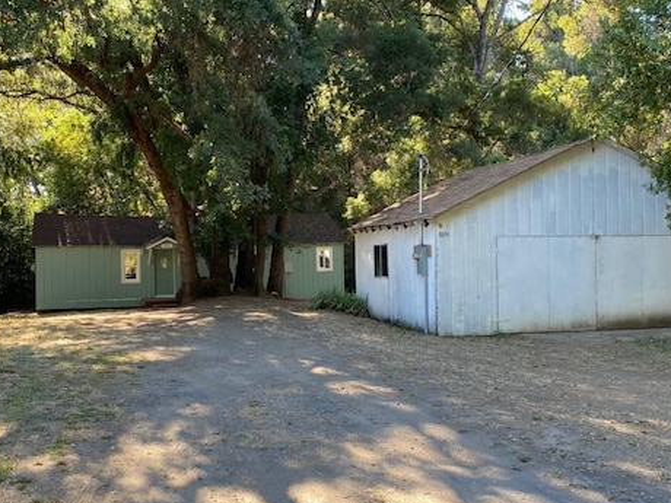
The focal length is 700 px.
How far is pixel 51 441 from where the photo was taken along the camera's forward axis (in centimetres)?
542

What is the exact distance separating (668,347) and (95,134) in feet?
54.6

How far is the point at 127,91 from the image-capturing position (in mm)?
17140

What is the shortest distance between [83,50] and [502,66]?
691 inches

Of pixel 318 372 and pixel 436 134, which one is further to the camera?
pixel 436 134

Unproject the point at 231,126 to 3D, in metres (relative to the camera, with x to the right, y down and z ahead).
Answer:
(-2.19, -2.63, 14.50)

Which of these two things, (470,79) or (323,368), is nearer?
(323,368)

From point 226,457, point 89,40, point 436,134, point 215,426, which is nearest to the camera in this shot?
point 226,457

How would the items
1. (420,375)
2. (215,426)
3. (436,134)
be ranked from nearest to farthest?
(215,426) → (420,375) → (436,134)

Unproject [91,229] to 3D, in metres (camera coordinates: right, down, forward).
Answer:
(-8.83, -0.79, 24.62)

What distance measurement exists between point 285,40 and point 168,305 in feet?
39.4

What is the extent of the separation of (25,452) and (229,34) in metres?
9.61

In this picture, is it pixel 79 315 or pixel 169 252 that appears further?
pixel 169 252

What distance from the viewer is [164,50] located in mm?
15426

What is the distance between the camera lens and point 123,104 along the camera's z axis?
17.9 m

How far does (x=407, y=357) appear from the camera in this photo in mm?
10420

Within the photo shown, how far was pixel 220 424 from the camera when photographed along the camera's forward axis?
6029 mm

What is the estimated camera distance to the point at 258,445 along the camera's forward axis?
5.41m

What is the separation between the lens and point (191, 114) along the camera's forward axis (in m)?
15.5

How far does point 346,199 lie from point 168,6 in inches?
643

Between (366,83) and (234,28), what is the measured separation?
688cm

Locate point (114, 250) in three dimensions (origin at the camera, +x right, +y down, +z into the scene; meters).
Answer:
(-7.90, -0.05, 24.41)

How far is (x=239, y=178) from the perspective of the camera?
1499 cm
